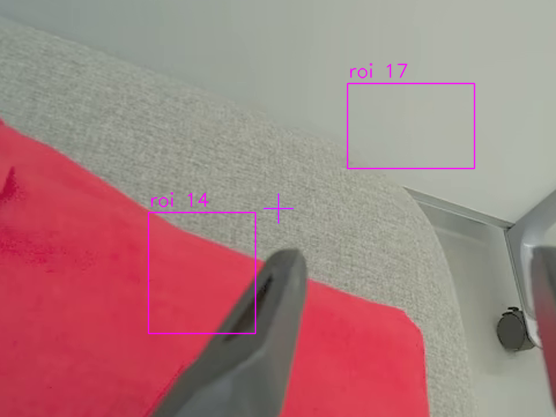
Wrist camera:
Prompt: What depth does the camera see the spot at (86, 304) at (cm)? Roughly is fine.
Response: Somewhere near 18 centimetres.

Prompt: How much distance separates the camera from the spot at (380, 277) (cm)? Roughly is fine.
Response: Somewhere near 29 centimetres.

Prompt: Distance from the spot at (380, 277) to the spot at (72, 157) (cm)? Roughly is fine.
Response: ~15 centimetres

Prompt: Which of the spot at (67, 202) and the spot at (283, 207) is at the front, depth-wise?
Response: It's the spot at (67, 202).

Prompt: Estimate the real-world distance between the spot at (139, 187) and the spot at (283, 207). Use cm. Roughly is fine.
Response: Just about 7 centimetres.

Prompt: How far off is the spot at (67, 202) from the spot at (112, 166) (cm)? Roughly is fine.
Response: Around 5 centimetres.

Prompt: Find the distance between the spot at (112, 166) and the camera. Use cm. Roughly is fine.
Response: Looks like 25 centimetres.

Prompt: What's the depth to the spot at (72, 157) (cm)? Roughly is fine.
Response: 24 centimetres or so.

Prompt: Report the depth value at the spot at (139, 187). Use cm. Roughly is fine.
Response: 25 centimetres from the camera.

